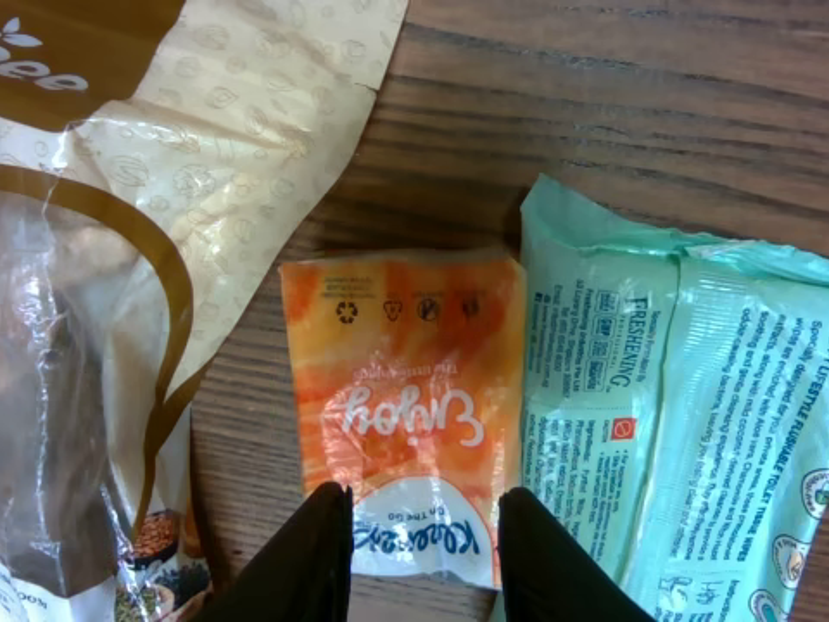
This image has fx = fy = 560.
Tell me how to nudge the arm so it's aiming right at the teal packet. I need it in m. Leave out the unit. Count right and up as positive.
[+0.055, +0.020]
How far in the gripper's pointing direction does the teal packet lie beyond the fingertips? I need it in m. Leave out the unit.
0.023
